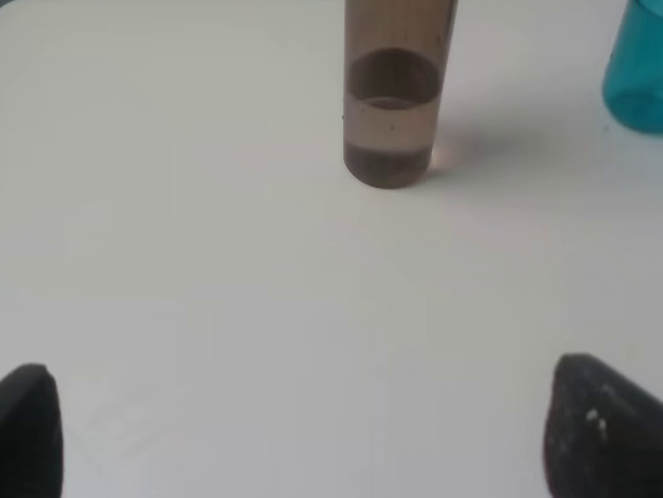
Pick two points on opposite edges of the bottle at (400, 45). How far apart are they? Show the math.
True size ≈ 6.0 cm
Edge pixels: (345, 44), (449, 47)
Apparent size = √((449 − 345)² + (47 − 44)²) = 104 px
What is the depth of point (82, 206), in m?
0.503
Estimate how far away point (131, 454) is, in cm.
38.6
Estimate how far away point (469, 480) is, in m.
0.370
